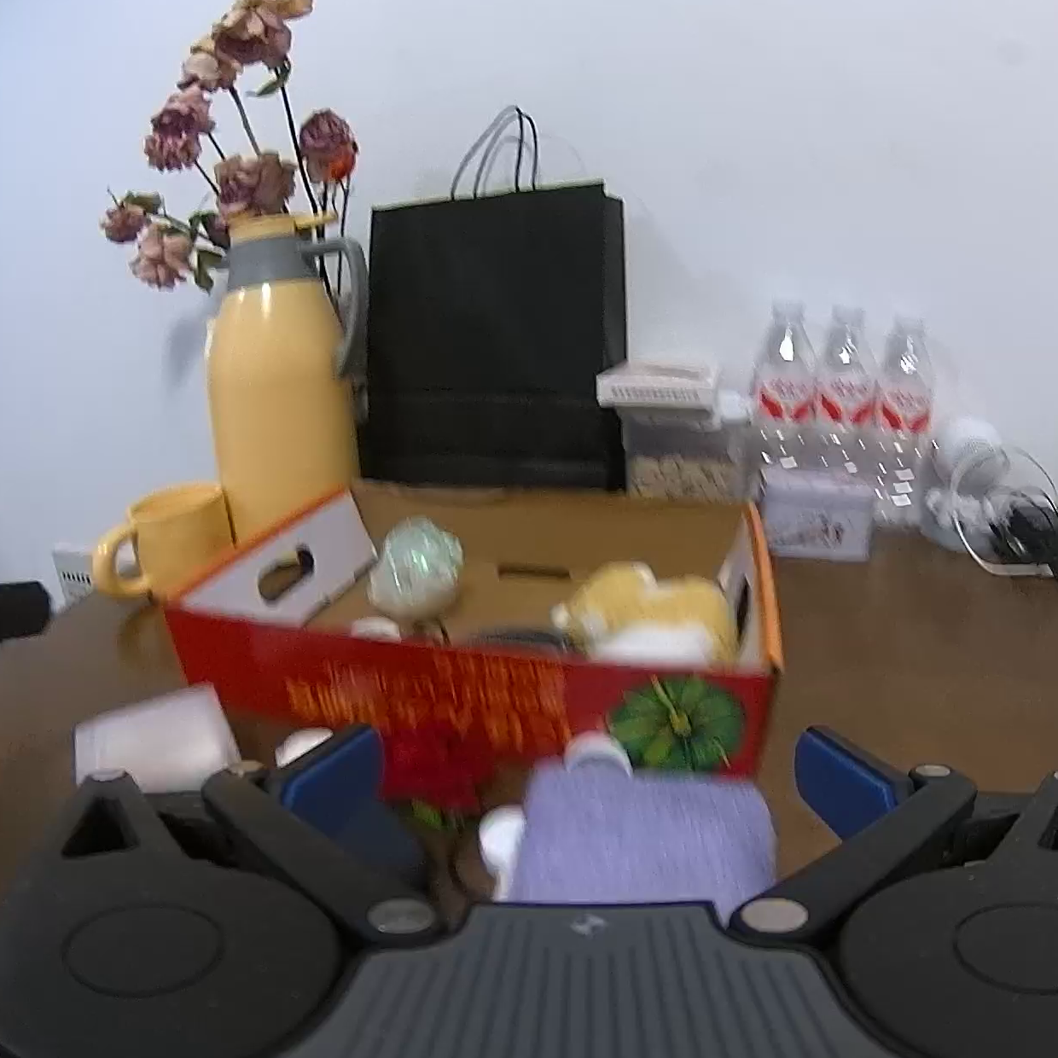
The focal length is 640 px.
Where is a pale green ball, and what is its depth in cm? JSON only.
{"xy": [419, 566], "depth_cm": 40.9}
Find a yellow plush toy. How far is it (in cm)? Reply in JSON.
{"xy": [650, 603], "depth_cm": 33.9}
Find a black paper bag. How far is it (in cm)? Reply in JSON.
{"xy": [494, 340], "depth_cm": 56.9}
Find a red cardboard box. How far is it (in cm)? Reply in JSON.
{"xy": [505, 689], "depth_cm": 27.5}
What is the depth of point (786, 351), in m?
0.591
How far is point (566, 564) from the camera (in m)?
0.498
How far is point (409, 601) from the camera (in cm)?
41.0
